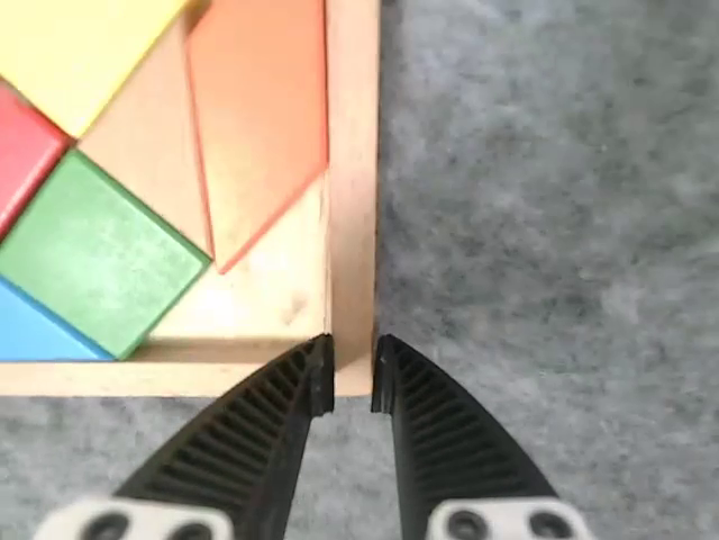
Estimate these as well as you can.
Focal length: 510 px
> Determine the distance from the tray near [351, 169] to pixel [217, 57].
3.5 centimetres
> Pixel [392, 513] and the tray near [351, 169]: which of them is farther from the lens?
pixel [392, 513]
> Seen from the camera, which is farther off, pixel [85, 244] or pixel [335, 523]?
pixel [335, 523]
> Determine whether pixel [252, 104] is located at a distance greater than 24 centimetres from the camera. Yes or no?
no
